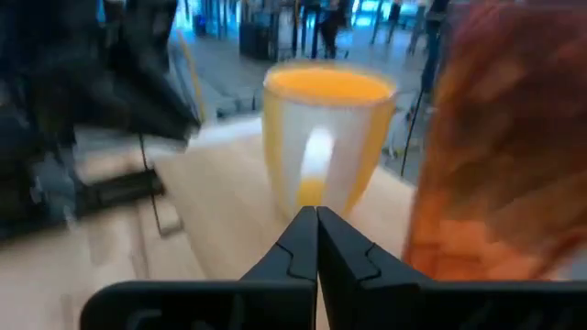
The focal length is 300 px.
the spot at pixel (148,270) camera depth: 362 millimeters
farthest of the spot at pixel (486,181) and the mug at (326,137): the mug at (326,137)
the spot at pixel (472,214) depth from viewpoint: 140 millimeters
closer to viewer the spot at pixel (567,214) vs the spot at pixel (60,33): the spot at pixel (567,214)
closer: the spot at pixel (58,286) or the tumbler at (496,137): the tumbler at (496,137)
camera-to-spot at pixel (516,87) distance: 108 millimeters
